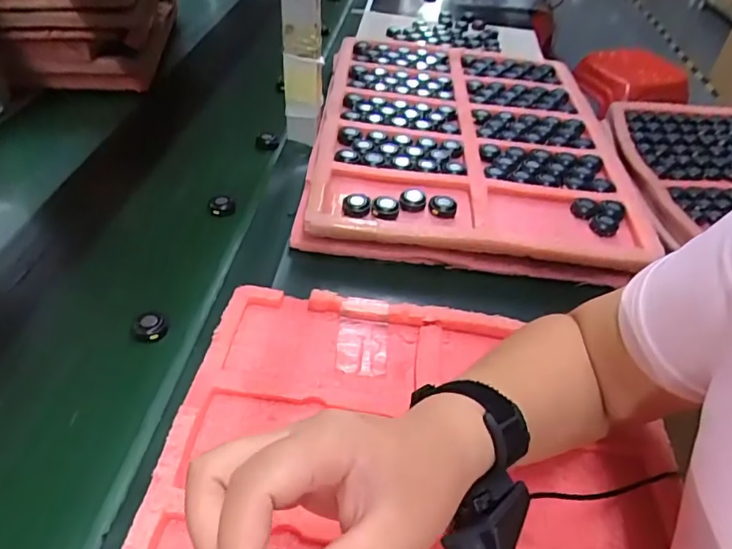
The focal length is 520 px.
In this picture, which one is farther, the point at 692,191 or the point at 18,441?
the point at 692,191

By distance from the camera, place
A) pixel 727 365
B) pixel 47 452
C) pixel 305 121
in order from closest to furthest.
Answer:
pixel 727 365, pixel 47 452, pixel 305 121

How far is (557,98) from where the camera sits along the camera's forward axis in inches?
31.82

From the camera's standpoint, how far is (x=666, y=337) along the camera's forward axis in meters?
0.31

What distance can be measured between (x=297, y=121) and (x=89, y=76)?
366 millimetres

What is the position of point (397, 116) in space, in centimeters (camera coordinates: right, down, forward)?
(4.3, -21.6, 71.5)

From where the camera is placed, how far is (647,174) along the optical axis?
2.925 ft

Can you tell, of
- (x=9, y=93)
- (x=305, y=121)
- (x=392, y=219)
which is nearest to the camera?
(x=392, y=219)

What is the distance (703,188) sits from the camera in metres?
0.85

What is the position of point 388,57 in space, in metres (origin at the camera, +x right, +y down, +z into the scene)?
(0.036, -0.353, 0.850)

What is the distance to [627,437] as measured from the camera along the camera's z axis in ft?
1.33

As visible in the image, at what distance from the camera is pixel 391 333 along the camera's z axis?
18.80 inches

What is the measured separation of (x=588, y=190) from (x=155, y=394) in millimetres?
526

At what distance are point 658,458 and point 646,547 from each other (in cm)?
6.8

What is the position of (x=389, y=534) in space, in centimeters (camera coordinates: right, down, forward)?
(0.9, 9.9, 20.0)

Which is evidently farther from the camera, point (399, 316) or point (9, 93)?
point (9, 93)

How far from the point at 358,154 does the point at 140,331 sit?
0.32 m

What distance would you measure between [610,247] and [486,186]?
152 mm

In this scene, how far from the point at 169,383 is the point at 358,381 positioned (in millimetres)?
177

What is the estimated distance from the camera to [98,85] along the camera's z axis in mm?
816

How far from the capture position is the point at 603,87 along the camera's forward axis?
1.68 m

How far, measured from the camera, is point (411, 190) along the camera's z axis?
23.00 inches

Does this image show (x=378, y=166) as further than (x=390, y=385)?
Yes
